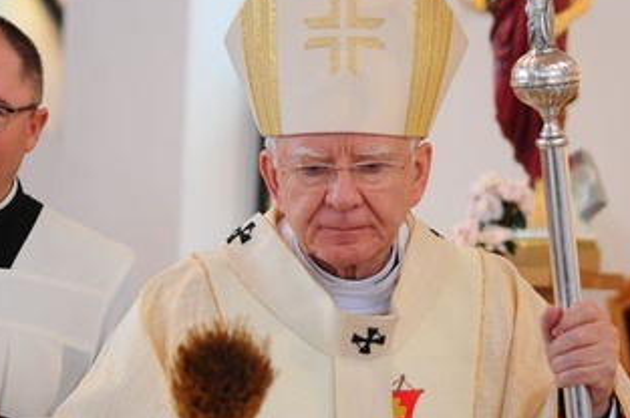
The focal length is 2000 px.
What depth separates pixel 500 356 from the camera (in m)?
3.23

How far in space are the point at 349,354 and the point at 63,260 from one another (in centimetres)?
86

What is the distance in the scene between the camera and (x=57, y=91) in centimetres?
1178

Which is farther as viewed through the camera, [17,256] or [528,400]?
[17,256]

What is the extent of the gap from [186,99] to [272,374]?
28.5 feet

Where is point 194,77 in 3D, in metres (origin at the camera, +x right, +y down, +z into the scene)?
(-0.67, -0.73, 11.19)

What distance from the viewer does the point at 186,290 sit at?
319 centimetres

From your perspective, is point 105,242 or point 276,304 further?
point 105,242

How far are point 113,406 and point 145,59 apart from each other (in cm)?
835

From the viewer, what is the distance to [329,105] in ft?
10.1

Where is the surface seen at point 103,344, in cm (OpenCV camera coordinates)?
(-40, 26, 378)

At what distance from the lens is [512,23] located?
8.05m

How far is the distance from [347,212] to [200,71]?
8311 millimetres

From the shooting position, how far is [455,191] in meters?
9.84

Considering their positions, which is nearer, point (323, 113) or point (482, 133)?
point (323, 113)

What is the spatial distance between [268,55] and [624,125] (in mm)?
6339

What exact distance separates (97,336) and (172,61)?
7536 mm

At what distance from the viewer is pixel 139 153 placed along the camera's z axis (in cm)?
1130

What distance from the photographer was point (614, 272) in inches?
368

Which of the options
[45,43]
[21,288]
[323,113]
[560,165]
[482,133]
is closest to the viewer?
[560,165]

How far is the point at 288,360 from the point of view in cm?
313

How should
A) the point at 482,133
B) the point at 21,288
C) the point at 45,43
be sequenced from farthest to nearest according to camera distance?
the point at 45,43 > the point at 482,133 > the point at 21,288

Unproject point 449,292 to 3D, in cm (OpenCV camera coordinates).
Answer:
(22, 14, 325)
